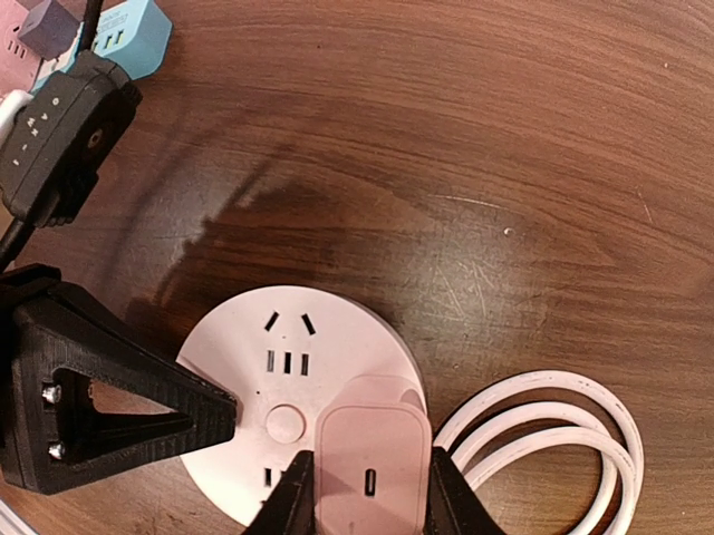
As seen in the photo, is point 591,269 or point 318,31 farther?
point 318,31

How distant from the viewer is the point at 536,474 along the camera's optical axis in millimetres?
137

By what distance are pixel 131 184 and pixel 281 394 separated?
0.146 meters

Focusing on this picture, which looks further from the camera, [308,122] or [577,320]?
[308,122]

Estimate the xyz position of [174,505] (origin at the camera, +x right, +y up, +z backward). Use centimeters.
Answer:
(-9.7, -12.5, -15.2)

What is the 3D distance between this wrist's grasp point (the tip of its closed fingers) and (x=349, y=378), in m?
0.037

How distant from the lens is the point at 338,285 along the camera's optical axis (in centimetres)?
15.9

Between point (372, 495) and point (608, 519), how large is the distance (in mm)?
144

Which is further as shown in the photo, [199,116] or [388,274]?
[199,116]

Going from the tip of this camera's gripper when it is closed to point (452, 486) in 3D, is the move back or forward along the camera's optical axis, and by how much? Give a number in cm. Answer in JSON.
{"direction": "back", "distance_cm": 2.2}

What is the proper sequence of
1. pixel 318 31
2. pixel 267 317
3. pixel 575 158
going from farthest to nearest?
pixel 318 31
pixel 575 158
pixel 267 317

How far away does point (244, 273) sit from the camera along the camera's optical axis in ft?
0.541

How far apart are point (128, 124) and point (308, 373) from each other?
0.355ft

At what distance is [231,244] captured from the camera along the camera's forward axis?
6.60 inches

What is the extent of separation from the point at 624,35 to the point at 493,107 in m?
0.116

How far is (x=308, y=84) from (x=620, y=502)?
0.261 metres

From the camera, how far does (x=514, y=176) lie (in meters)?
0.158

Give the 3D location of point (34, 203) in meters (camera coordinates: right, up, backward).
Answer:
(-0.091, 0.017, -0.076)

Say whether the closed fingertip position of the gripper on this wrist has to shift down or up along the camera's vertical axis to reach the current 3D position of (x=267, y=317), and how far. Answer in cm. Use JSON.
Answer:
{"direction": "up", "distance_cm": 3.6}

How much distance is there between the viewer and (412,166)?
163 mm

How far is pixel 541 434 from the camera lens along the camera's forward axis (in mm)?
135

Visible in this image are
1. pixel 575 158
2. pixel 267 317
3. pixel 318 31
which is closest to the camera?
pixel 267 317

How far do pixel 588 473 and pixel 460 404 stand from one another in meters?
0.074

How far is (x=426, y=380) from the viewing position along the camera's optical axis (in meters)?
0.150

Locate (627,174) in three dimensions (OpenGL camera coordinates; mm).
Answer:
(131, 45, -151)

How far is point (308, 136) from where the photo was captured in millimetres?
171

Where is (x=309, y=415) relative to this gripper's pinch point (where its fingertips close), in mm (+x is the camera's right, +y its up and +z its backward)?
(-20, 2, -32)
